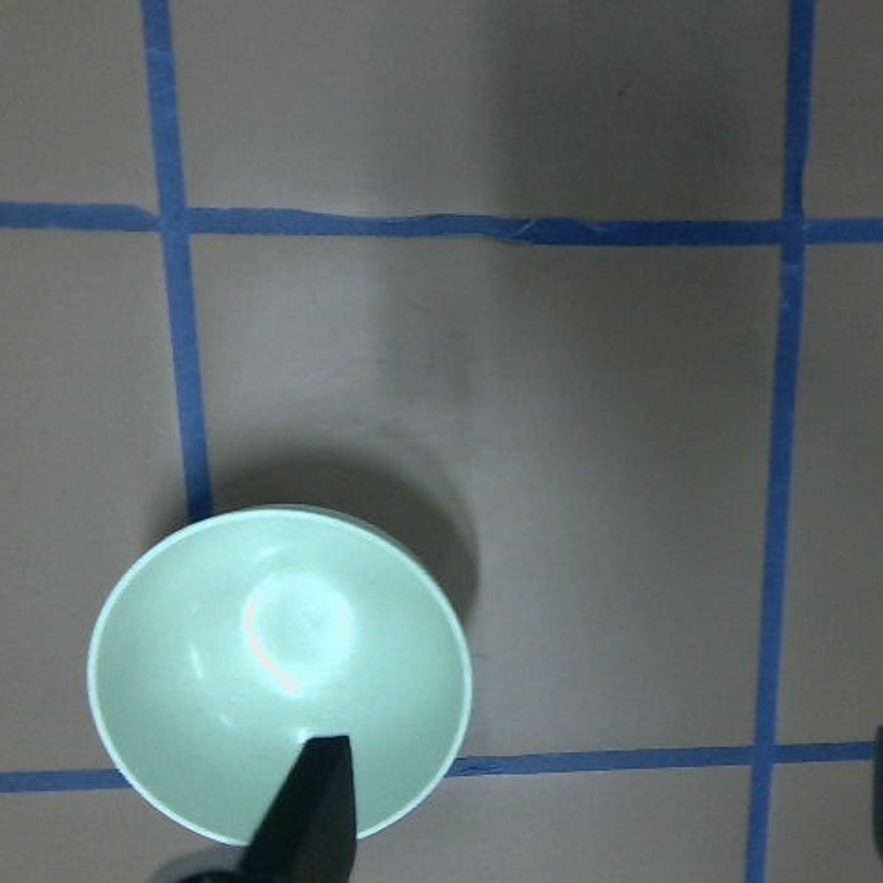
How far past the fingertips, in the pointing direction, is the green bowl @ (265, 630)?
A. 13 centimeters
B. 19 centimeters
=> B
Sideways adjustment for the green bowl?
A. right 13 centimeters
B. left 13 centimeters
=> B
